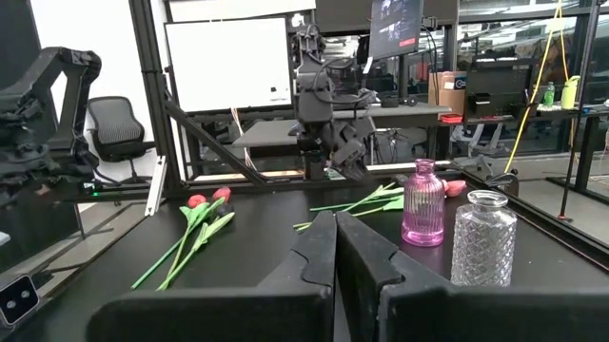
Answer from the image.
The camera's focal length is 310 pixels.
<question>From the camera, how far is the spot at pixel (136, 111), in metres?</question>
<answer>3.34 m</answer>
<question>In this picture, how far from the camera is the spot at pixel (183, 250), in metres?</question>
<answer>0.50 m</answer>
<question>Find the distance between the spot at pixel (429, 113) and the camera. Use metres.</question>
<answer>1.02 m</answer>
